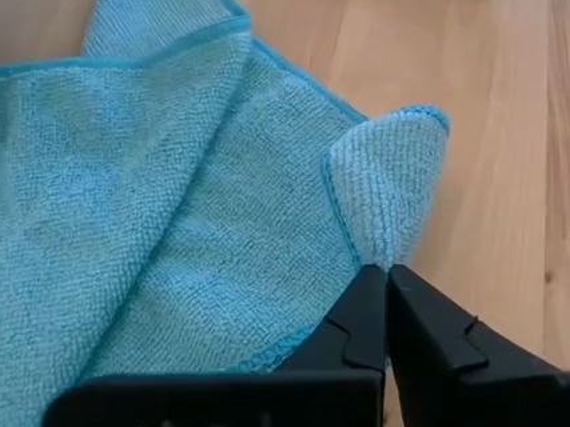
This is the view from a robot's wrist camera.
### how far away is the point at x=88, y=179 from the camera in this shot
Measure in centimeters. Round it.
About 17 cm.

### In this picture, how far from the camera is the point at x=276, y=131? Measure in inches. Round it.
The camera is 7 in from the point at x=276, y=131.

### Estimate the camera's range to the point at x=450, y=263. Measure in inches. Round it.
About 6 in.

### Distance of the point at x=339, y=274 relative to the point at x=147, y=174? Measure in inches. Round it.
Roughly 3 in in a straight line.

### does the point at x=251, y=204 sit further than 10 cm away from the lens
yes

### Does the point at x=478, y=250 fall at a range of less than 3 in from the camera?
no

